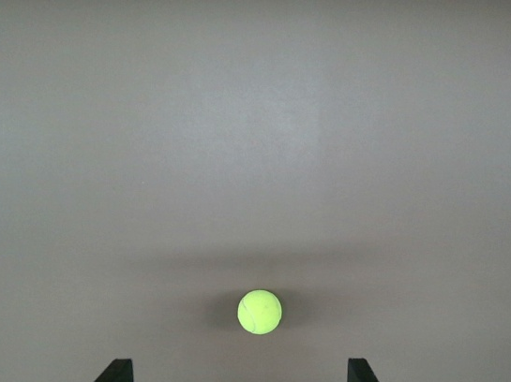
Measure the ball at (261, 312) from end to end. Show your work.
Actual size ≈ 6.3 cm
Edge pixels: (237, 312), (281, 312)
Apparent size = 281 − 237 = 44 px
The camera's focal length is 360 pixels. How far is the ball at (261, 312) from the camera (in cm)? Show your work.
Depth = focal length × actual size / apparent size = 360 × 6.3 / 44 = 51.5 cm
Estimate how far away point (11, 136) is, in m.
0.517
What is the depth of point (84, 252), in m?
0.544
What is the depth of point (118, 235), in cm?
54.1
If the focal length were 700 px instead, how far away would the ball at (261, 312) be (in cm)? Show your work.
Depth = focal length × actual size / apparent size = 700 × 6.3 / 44 = 100.2 cm
